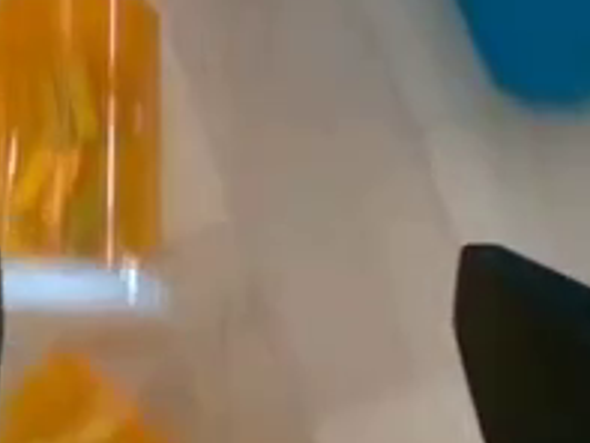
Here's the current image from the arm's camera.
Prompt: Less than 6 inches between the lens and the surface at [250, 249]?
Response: no

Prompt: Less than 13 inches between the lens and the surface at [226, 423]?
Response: yes

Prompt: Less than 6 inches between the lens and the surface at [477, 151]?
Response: no

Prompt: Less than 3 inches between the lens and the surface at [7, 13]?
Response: no

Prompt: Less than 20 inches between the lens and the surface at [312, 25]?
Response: yes

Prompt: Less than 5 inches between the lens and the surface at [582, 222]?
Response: no

